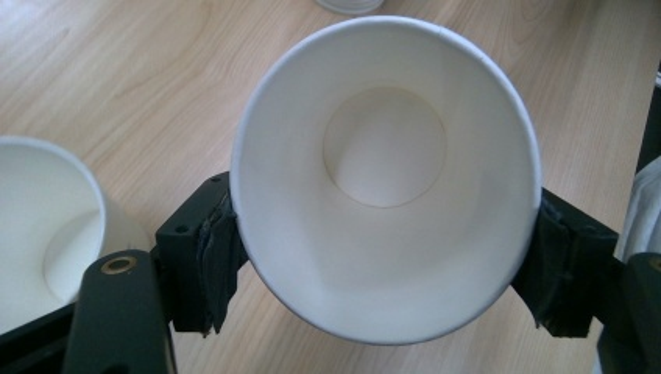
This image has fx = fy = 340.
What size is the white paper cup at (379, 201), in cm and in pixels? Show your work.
Physical span ~ 7.6 cm
Edges: (346, 337), (424, 23)
Apparent span = sqrt((424 - 346)**2 + (337 - 23)**2) = 324 px
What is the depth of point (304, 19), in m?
0.258
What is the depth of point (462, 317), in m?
0.081
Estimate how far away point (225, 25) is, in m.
0.246
